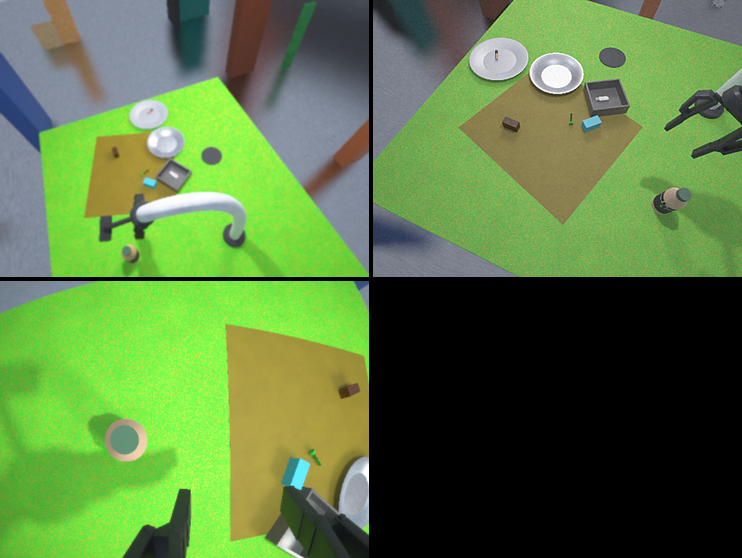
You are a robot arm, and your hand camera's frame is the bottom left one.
Input: How much should the claw move across and up or down to aim at the bottle at column 126, row 440, in centimeters? Leave out the unit. Count left and up as positive.
Output: [+10.4, +3.0]
Input: Along the direction of approach, how far does the bottle at column 126, row 440 lie ahead of the tips, in centimeters? Leave out the unit.
Output: 6.7
Input: Lateral offset direction of the bolt at column 312, row 453 relative to the TCP: left or right?
Output: right
Input: Horizontal alignment with the block at column 296, row 473 requires moving which way, left or right?
Output: right
Input: Tell me the distance from the camera to the bolt at column 312, row 453. (Unit: centimeters) Leave out the unit.
Output: 42.9
